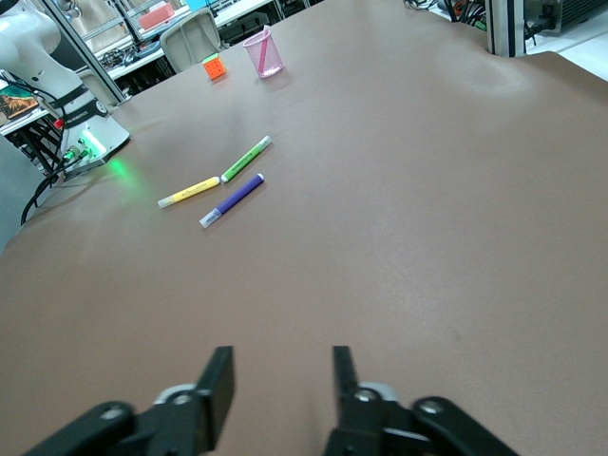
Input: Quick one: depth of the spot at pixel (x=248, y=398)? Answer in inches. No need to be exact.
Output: ~14 in
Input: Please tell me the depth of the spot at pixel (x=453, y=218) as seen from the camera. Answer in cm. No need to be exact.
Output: ~41 cm
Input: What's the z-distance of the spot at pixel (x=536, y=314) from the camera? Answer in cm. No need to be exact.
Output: ~30 cm
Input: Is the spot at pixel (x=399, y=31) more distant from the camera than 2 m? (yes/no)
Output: no
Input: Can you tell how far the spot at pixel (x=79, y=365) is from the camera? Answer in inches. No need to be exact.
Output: ~19 in
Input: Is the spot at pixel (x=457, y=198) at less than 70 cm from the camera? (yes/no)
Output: yes
